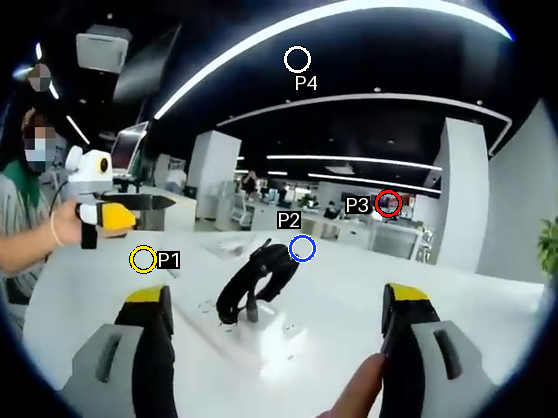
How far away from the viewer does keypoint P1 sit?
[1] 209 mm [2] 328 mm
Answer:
[2]
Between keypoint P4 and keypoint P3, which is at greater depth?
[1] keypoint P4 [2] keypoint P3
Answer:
[2]
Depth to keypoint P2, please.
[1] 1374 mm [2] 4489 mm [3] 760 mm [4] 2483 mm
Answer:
[3]
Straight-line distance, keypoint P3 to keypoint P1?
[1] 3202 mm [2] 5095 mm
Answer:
[2]
